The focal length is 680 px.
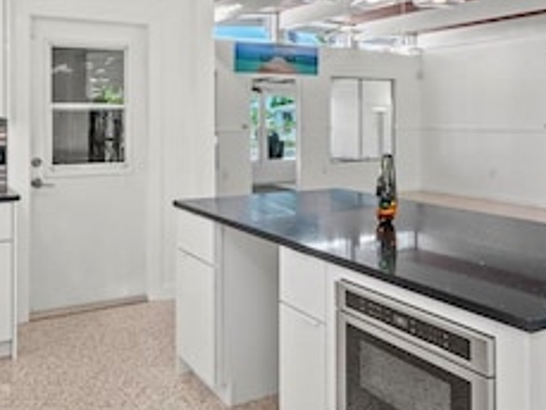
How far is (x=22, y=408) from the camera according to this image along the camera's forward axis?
133 inches

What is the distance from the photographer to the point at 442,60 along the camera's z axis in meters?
10.9

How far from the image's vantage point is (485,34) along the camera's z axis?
31.3 feet

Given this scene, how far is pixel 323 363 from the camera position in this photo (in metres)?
2.44

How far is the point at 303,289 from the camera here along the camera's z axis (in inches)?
99.1

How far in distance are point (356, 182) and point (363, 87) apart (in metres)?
1.54

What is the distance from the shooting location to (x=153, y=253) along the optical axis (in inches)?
203

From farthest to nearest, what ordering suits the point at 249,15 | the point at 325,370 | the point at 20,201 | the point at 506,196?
the point at 506,196 > the point at 249,15 > the point at 20,201 > the point at 325,370

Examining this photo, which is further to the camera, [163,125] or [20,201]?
[163,125]

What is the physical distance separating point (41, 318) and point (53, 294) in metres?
0.18

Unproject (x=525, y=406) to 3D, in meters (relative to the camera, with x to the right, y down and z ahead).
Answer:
(0.58, 0.45, 1.63)

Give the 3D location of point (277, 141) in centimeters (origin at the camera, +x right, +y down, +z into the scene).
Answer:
(8, -94, 977)

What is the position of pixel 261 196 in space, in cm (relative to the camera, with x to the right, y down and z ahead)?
(-6, -6, 364)

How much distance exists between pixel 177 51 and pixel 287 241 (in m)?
2.89

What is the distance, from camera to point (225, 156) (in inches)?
333

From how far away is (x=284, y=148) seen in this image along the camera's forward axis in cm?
989

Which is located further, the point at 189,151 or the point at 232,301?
the point at 189,151

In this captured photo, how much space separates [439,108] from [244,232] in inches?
343

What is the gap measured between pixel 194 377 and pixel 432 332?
208 centimetres

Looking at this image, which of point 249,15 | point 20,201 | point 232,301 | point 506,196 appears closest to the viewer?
point 232,301

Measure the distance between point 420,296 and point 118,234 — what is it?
11.4 ft

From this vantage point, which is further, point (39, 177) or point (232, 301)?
point (39, 177)

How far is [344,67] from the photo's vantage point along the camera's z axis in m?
10.4
